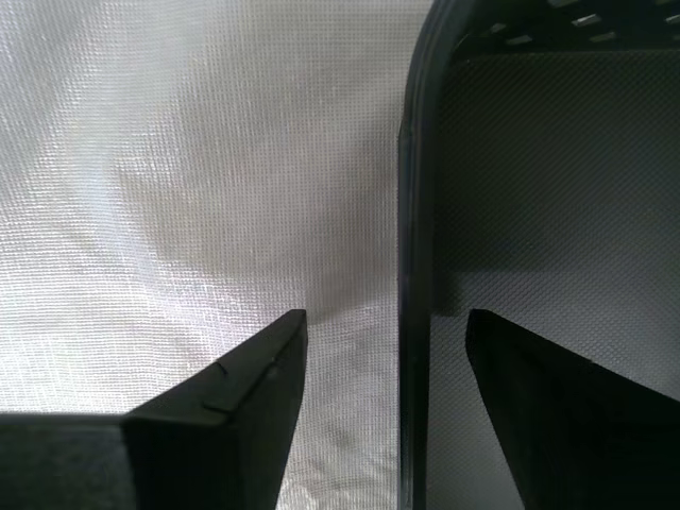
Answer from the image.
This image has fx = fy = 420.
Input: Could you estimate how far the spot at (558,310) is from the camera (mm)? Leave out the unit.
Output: 115
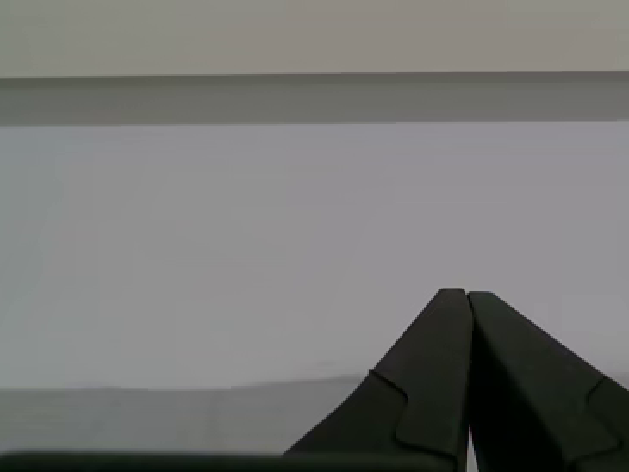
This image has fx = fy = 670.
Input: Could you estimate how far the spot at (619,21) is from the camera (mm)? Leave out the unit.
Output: 327
